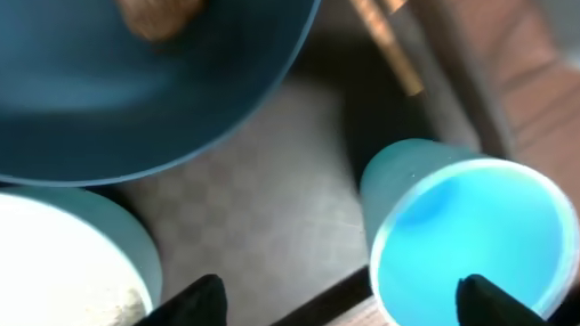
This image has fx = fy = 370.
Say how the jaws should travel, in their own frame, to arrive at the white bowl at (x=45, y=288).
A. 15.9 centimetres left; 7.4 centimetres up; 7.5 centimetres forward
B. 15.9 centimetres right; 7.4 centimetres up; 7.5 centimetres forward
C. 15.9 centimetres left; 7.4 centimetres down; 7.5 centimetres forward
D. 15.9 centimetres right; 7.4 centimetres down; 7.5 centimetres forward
C
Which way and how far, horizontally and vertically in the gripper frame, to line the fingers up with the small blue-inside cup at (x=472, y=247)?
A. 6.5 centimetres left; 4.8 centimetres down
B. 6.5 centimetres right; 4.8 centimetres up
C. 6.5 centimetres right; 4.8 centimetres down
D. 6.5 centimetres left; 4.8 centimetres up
C
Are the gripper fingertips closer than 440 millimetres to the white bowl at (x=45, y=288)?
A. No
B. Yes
B
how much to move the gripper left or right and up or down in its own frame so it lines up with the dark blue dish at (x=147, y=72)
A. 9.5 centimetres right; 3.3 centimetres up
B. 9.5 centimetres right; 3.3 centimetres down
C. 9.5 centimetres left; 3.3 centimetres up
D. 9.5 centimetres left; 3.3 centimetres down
C
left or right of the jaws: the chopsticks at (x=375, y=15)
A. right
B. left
A
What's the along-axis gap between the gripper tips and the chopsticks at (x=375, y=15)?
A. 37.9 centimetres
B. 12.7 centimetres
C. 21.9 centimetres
B
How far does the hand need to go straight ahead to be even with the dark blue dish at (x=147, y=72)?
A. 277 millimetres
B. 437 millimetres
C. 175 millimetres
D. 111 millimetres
D
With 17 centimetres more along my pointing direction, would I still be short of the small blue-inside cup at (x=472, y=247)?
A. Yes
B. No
B
